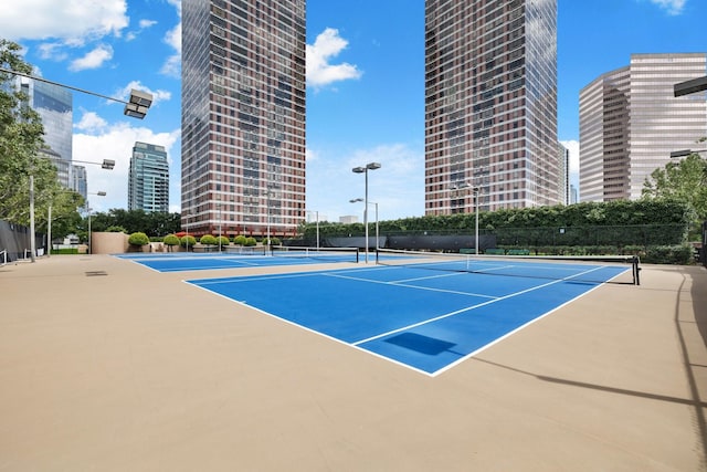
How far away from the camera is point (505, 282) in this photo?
14.6 m

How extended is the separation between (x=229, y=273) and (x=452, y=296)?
12.9 meters

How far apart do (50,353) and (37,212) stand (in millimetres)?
50450

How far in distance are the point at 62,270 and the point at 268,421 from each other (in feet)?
80.1

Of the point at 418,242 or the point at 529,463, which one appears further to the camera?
the point at 418,242

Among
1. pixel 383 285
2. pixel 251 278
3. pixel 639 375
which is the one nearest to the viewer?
pixel 639 375

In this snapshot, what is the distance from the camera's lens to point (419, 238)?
52062mm

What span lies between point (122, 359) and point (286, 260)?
84.2 ft

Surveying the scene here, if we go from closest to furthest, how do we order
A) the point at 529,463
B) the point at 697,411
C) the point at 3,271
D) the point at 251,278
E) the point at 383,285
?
the point at 529,463
the point at 697,411
the point at 383,285
the point at 251,278
the point at 3,271

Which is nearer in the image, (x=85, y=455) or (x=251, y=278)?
(x=85, y=455)

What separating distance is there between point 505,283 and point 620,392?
35.5 feet

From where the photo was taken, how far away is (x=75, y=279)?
1543 cm

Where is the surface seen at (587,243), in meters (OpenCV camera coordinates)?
(25.33, 0.84, 34.72)

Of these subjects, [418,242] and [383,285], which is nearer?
[383,285]

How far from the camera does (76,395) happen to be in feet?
12.6

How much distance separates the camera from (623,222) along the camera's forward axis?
32.6 meters

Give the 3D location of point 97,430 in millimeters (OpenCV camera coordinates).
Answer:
(-2472, 1879, 3096)

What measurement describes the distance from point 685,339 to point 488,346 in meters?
4.10

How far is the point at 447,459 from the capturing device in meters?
2.70

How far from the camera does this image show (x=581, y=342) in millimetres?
6023

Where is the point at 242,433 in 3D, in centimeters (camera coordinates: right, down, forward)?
(-106, 189, 305)

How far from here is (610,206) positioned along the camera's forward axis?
109ft

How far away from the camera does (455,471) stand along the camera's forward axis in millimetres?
2547
